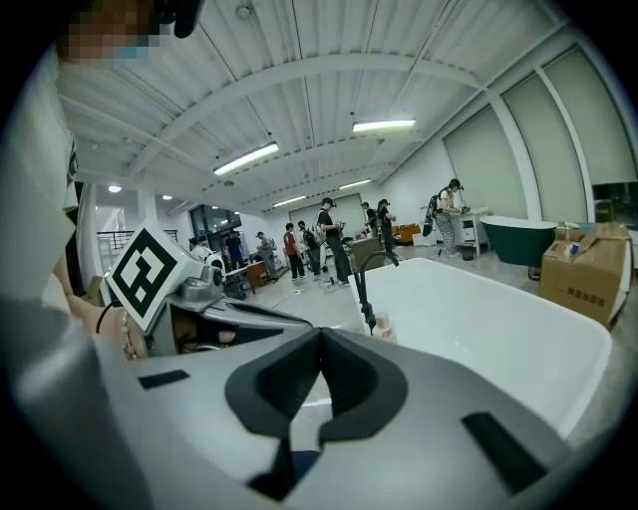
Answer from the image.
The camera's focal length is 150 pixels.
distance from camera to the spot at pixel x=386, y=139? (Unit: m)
roughly 2.866 m
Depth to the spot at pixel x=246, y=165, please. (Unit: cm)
roughly 285.7 cm
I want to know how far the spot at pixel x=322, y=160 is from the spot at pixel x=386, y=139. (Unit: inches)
roughly 66.6 in
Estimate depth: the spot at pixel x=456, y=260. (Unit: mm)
roughly 2317 mm
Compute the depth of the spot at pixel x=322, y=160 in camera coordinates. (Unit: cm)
roughly 363.5 cm
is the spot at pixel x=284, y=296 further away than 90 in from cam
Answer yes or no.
yes
